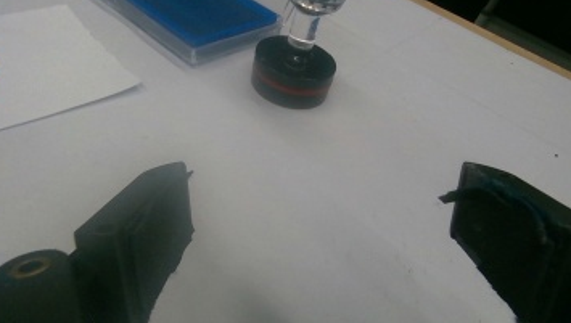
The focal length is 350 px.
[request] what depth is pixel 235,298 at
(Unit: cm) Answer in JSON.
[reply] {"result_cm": 13.3}
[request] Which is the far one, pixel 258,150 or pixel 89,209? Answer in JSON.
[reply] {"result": "pixel 258,150"}
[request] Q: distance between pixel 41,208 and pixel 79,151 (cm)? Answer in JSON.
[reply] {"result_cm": 3.3}
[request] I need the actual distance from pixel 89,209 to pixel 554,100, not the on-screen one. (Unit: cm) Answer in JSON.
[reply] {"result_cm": 37.7}
